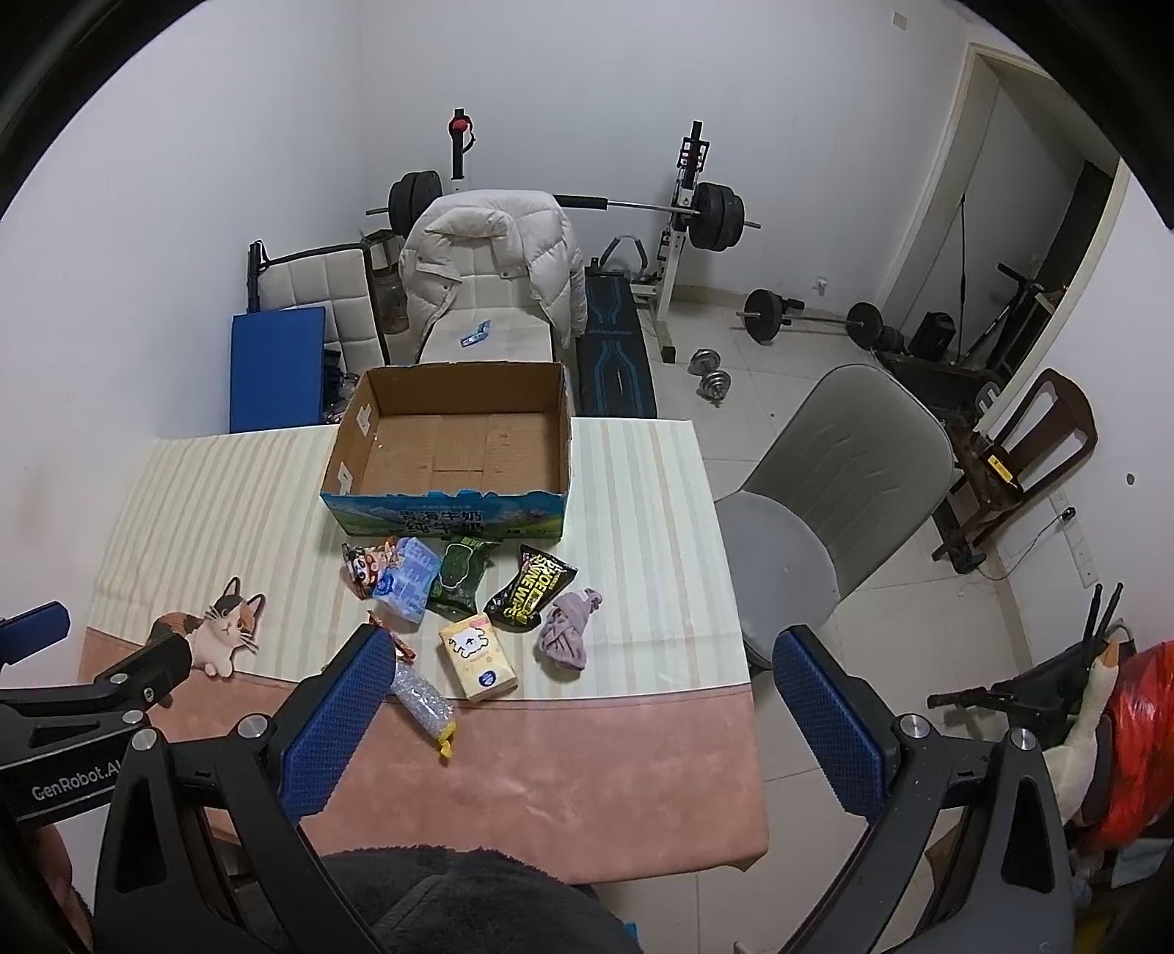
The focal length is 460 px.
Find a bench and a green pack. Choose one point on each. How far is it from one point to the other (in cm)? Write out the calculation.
Bench: pixel (615, 348), depth: about 174.4 cm
Green pack: pixel (459, 577), depth: about 54.5 cm
Gap across the image: about 74.1 cm
Depth gap = 174.4 - 54.5 = 119.9 cm
Straight-line distance = sqrt(gap across the image^2 + depth gap^2) = sqrt(74.1^2 + 119.9^2) = 140.9 cm
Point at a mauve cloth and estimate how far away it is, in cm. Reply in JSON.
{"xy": [565, 635], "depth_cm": 51.4}
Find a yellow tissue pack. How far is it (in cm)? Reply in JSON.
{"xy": [478, 657], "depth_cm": 48.9}
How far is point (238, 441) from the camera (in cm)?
68.9
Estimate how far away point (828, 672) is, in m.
0.09
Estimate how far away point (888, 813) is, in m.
0.05
